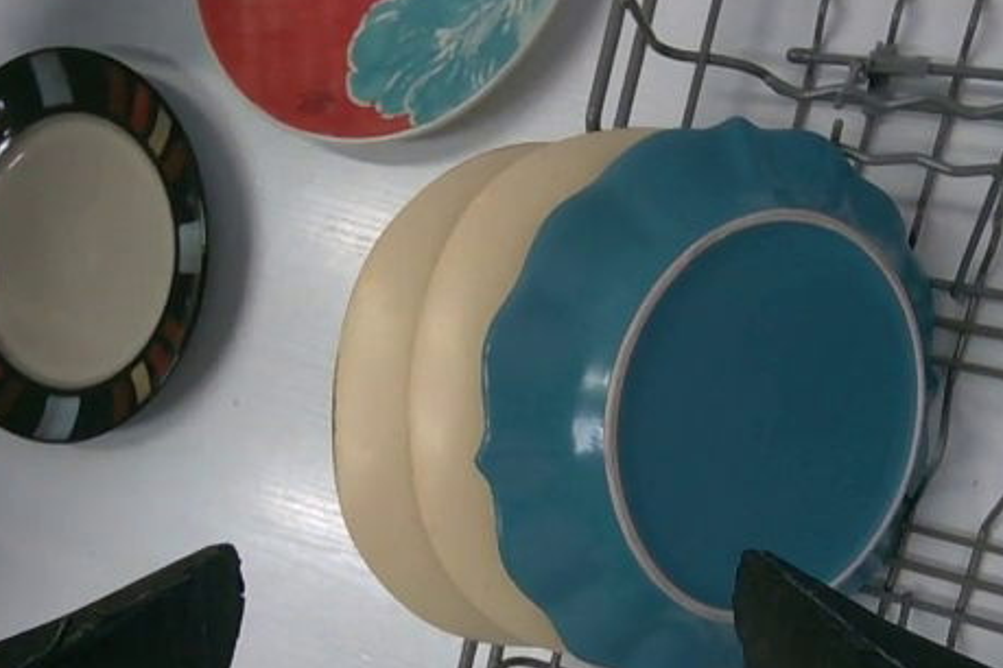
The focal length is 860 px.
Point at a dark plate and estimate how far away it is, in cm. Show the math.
Location: (49, 81)
Edge pixels: (61, 49), (61, 442)
Apparent size = 442 − 49 = 393 px
True size ≈ 22.0 cm
Distance = focal length × true size / apparent size = 860 × 22.0 / 393 = 48.1 cm
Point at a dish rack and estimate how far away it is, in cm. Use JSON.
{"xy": [990, 75], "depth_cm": 33.7}
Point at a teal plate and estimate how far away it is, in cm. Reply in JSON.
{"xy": [709, 380], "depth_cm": 27.6}
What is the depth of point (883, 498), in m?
0.32
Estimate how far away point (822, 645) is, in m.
0.10
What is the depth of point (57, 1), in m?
0.50
